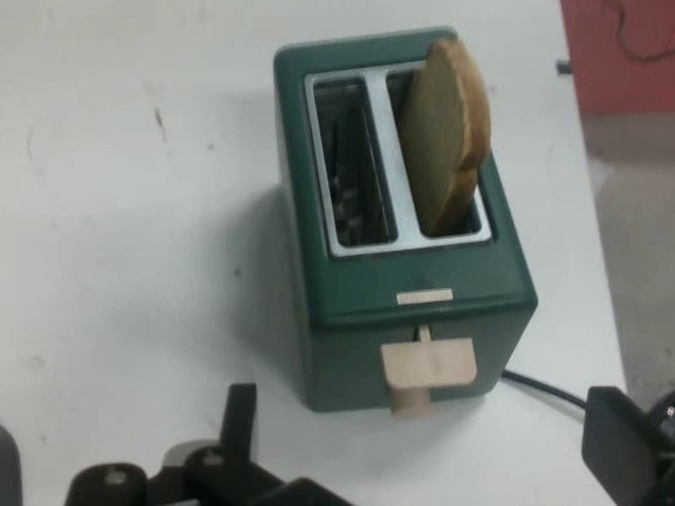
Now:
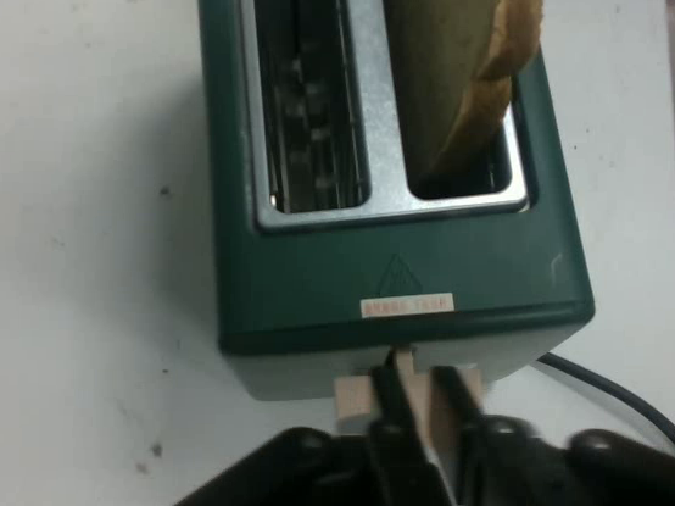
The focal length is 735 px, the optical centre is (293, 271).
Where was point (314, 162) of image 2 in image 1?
[352, 238]
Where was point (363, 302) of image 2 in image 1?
[398, 295]
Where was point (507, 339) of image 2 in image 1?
[486, 323]
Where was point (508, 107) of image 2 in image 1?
[476, 187]
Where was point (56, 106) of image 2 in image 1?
[157, 218]
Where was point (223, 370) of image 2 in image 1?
[285, 395]
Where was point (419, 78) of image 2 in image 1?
[421, 179]
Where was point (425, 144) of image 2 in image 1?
[427, 217]
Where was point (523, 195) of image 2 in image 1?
[489, 236]
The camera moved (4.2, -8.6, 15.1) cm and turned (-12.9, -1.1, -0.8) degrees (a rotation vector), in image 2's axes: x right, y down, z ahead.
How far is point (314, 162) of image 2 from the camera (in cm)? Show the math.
In image 1: (352, 238)
Lens distortion: small
With the camera's turn undone = (352, 238) rotated by (12.9, 1.1, 0.8) degrees = (370, 68)
Parallax in y = 68 − 162 = -94 px
Pixels from centre = 68 − 271 = -203 px
Depth = (focal length × move down − pixels from centre × move ahead) ÷ parallax = (735 × (-8.6) − (-203) × 15.1) ÷ (-94) = (-6321 − (-3065.3)) ÷ (-94) = -3255.7 ÷ (-94) = 34.6 cm
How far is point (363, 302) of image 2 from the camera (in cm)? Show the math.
In image 1: (398, 295)
Lens distortion: small
With the camera's turn undone = (398, 295) rotated by (12.9, 1.1, 0.8) degrees = (415, 129)
Parallax in y = 129 − 302 = -173 px
Pixels from centre = 129 − 271 = -142 px
Depth = (focal length × move down − pixels from centre × move ahead) ÷ parallax = (735 × (-8.6) − (-142) × 15.1) ÷ (-173) = (-6321 − (-2144.2)) ÷ (-173) = -4176.8 ÷ (-173) = 24.1 cm
